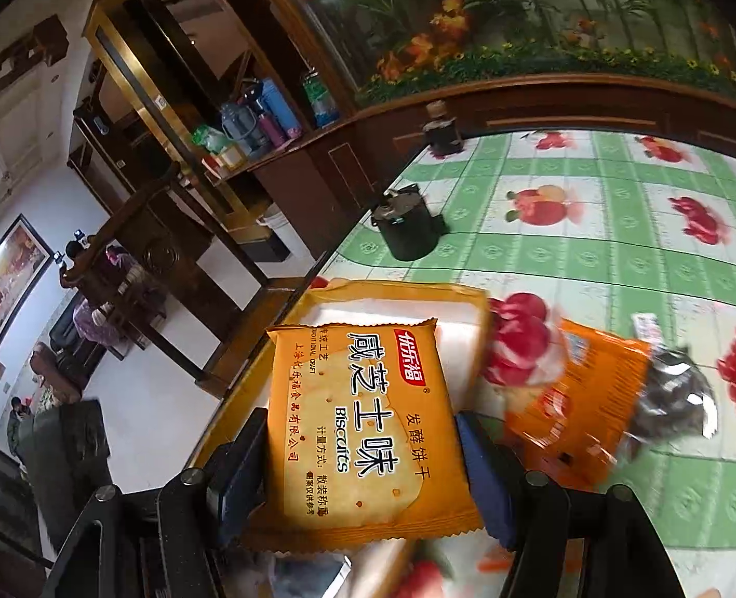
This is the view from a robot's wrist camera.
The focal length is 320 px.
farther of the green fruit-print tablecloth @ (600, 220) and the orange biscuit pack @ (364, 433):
The green fruit-print tablecloth
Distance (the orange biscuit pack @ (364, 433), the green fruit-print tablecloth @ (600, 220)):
32.4 cm
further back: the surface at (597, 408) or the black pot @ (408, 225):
The black pot @ (408, 225)
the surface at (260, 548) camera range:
7.1 cm
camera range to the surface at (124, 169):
251.7 cm
